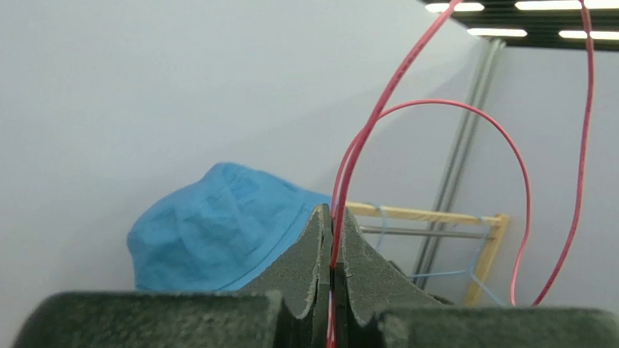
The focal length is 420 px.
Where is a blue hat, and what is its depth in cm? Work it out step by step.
Position in the image: (217, 230)
Edge pixels: (136, 284), (293, 185)
Size in pixels = sqrt((293 - 136)**2 + (284 - 185)**2) = 186 px
Actual size ~ 19.3 cm
Depth = focal length * actual size / size in pixels = 420 * 19.3 / 186 = 43.6 cm
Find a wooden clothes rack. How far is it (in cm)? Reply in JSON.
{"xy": [365, 210], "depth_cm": 57.2}
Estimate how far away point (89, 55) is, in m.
0.483
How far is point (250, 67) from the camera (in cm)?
60.8
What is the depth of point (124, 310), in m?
0.032
